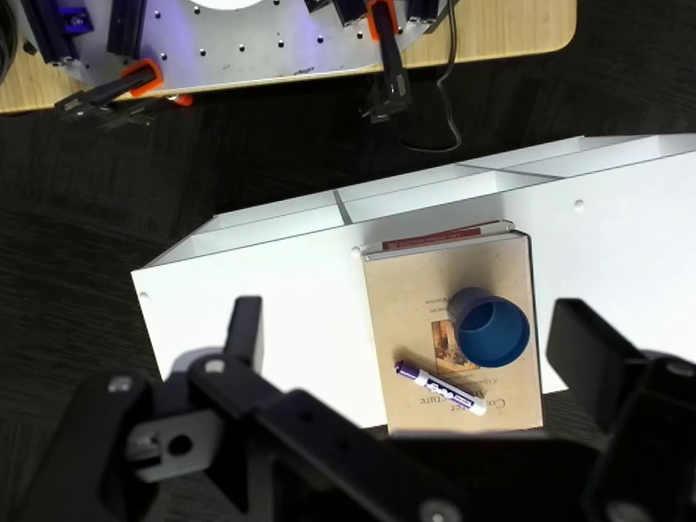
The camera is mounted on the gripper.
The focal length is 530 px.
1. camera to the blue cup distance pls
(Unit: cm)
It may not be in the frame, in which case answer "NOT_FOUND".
In camera coordinates, the blue cup has a depth of 62.8 cm.
